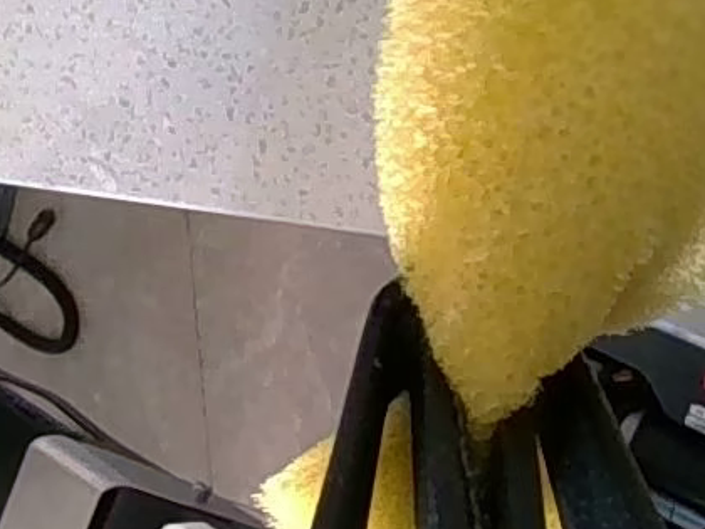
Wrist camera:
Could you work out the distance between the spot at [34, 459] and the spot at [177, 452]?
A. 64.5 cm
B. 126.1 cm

B

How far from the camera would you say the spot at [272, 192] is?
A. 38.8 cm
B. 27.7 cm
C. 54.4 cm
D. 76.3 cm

A

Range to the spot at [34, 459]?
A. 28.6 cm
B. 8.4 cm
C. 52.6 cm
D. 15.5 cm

C

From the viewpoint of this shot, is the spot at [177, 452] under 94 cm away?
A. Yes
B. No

B

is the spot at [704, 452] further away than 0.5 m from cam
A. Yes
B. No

A

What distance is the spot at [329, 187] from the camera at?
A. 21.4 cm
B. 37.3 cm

B

